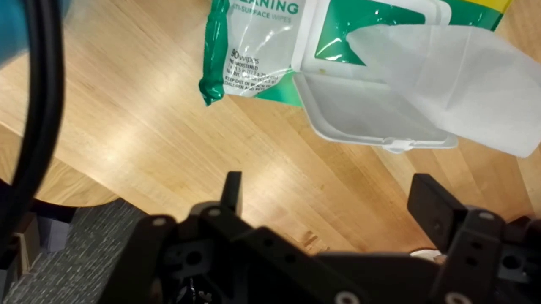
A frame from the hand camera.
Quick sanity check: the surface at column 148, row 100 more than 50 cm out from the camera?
No.

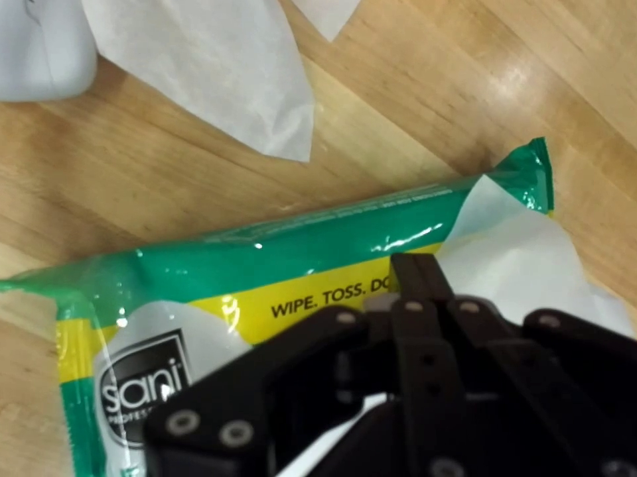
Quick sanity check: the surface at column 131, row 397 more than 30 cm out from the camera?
No.

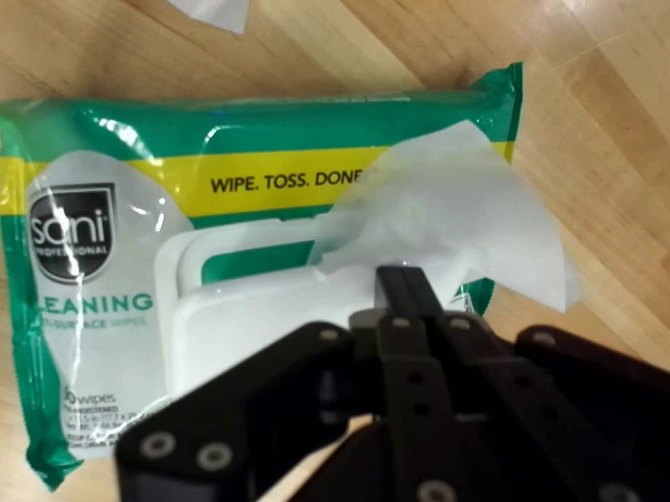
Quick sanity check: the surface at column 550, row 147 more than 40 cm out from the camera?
No.

